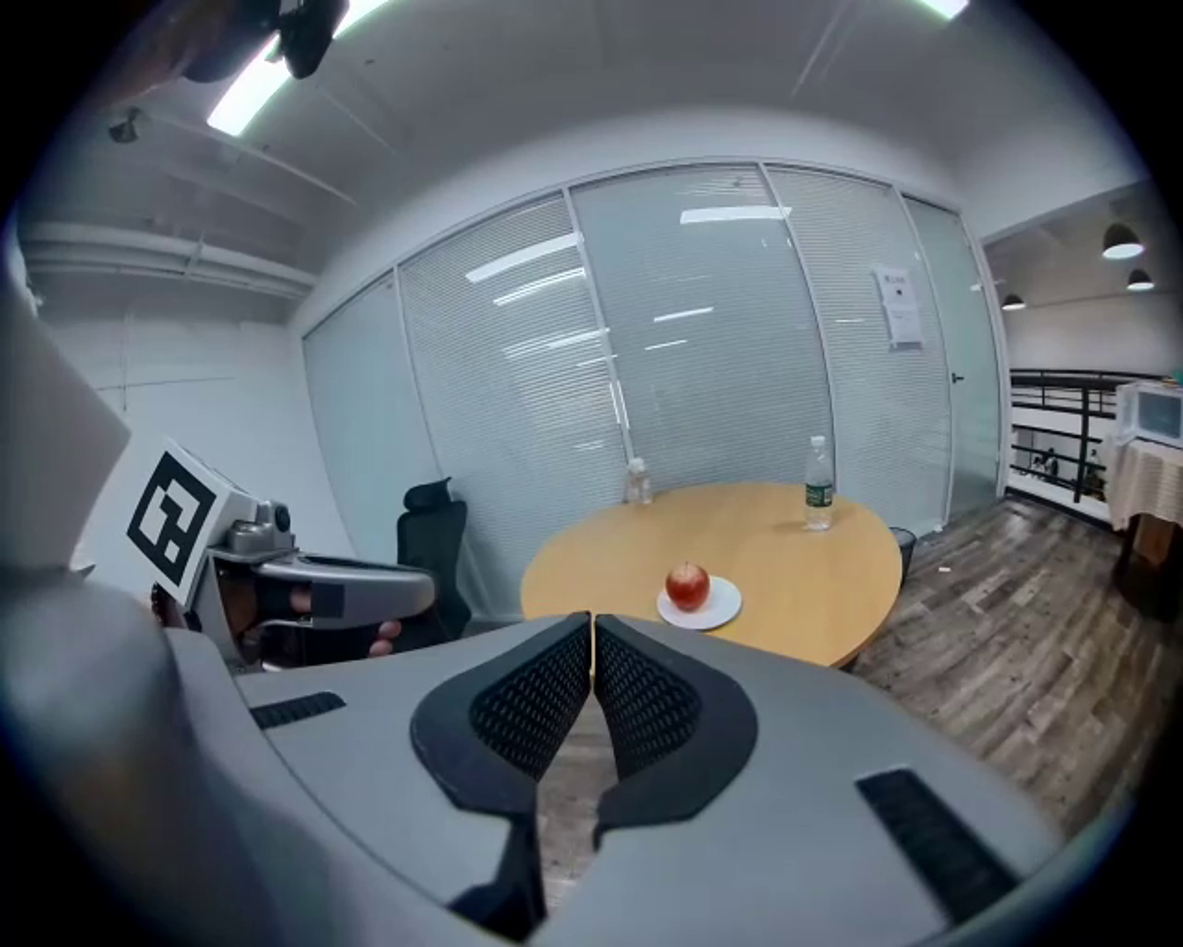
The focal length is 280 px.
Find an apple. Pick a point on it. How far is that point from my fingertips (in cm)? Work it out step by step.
Where the fingertips would meet: at (577, 605), depth ≈ 10.7 cm
Apple: at (690, 587), depth ≈ 42.3 cm
Ahead = object depth - fingertip depth = 42.3 - 10.7 = 31.6 cm
Right of the fingertips ≈ 16.2 cm
Down from the fingertips ≈ 13.1 cm
Distance = sqrt(ahead^2 + right^2 + down^2) = sqrt(31.6^2 + 16.2^2 + 13.1^2) = 37.8 cm
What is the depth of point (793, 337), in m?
1.083
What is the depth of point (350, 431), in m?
1.468
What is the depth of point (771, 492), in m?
0.855
